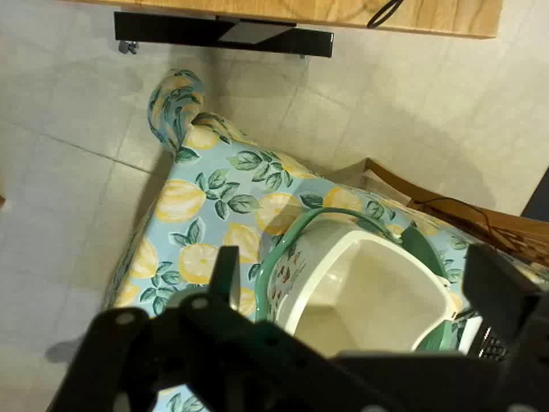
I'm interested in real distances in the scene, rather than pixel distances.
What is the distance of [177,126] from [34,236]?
37.56 inches

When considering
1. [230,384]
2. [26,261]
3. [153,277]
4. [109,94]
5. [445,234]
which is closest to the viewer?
[230,384]

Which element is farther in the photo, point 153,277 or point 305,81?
point 305,81

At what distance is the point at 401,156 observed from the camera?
1.555 meters

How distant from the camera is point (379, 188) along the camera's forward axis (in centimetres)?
157.4

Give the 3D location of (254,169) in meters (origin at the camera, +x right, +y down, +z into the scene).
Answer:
(-0.032, -0.058, 0.675)

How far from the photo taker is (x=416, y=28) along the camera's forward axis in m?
0.641

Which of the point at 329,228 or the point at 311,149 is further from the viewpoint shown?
the point at 311,149

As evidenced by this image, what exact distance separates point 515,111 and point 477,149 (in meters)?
0.195

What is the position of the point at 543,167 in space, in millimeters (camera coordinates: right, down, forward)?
(1079, -153, 1681)

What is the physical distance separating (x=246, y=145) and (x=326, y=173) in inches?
34.82

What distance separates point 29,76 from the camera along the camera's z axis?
127.0 centimetres

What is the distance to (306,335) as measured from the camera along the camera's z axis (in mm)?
713

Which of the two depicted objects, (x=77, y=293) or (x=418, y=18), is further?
(x=77, y=293)

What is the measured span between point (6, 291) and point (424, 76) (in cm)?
162.4

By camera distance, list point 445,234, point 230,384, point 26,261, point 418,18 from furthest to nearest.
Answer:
point 26,261, point 445,234, point 418,18, point 230,384

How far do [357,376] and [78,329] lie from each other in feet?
5.475

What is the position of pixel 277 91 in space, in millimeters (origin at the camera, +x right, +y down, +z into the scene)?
(8, -382, 1407)

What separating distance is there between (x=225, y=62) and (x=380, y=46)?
1.722 ft

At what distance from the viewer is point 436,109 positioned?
4.991 ft

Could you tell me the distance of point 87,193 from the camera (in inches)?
55.22

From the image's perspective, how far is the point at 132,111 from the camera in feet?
4.444

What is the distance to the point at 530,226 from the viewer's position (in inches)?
38.29
